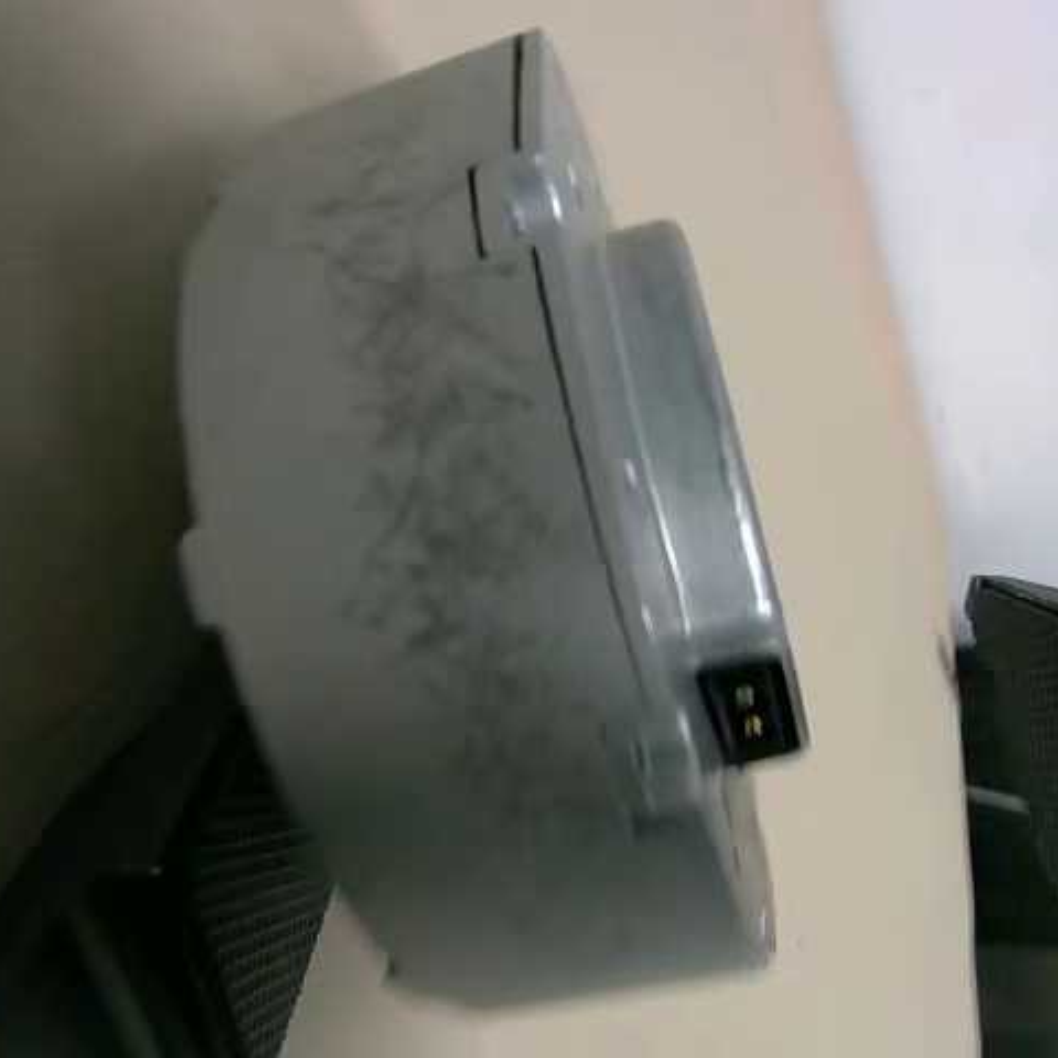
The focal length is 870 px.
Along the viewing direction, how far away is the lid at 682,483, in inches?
Looks like 2.5 in.
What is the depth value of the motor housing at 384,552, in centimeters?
The camera is 5.9 cm from the motor housing at 384,552.
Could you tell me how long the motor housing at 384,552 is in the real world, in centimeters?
close to 8.0 cm
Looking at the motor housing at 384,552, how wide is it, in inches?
About 1.6 in.
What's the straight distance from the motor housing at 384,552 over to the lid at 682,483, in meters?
It's about 0.022 m.
